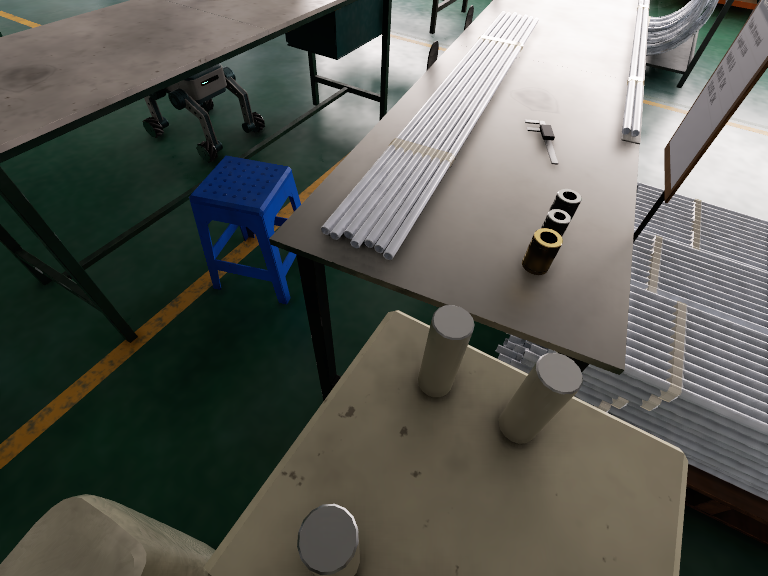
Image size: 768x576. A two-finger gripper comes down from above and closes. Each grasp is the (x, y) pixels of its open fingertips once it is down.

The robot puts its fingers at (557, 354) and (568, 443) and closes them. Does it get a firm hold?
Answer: Yes

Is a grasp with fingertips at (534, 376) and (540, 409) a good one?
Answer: No

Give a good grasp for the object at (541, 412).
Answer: [[513, 368], [576, 418]]

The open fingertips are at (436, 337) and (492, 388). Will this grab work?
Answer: No

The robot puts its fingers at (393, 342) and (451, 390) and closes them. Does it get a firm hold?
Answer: No

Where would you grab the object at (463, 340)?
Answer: [[414, 333], [479, 354]]

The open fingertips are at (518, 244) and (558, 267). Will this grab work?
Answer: Yes

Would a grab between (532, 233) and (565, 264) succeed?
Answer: Yes

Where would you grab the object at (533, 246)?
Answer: [[523, 243], [561, 258]]

